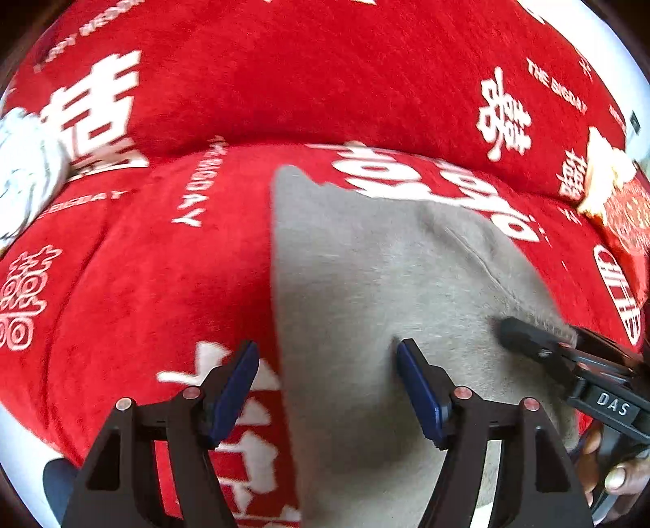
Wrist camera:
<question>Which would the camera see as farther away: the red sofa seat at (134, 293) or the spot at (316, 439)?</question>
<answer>The red sofa seat at (134, 293) is more distant.</answer>
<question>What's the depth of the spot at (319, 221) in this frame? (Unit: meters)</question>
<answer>Somewhere near 0.184 meters.</answer>
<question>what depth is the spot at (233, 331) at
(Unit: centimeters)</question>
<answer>17.4 centimeters or so.</answer>
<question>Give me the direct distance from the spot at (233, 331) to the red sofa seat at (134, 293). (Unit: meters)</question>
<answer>Around 0.111 meters.</answer>
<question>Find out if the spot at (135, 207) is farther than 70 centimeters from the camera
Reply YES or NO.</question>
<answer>NO</answer>
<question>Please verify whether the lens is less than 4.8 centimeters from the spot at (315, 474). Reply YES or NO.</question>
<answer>NO</answer>
